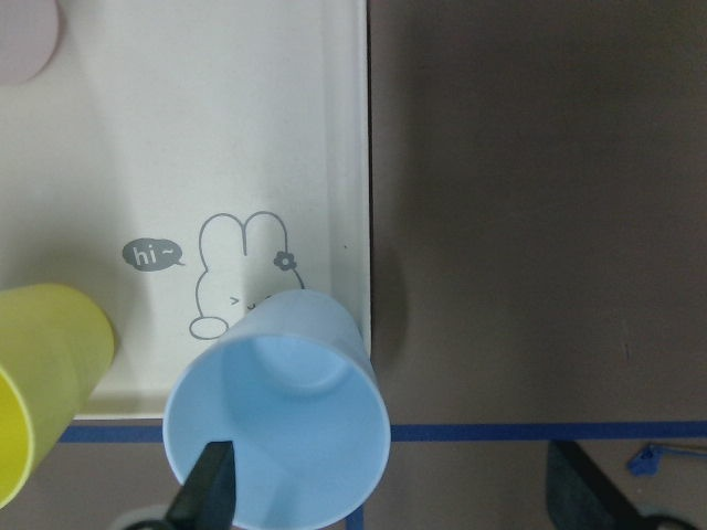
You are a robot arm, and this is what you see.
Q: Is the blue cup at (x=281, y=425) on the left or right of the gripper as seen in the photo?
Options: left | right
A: left
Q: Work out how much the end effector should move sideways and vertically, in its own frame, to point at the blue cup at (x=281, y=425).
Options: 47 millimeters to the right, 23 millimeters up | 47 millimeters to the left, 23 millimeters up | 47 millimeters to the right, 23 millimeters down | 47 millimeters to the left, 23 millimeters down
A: 47 millimeters to the left, 23 millimeters down
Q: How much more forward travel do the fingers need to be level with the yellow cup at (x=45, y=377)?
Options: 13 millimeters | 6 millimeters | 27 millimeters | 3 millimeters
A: 27 millimeters
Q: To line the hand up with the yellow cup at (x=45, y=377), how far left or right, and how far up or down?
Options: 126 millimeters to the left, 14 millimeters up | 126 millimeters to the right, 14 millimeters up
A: 126 millimeters to the left, 14 millimeters up
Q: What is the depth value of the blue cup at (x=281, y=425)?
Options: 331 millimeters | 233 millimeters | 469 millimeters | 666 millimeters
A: 233 millimeters
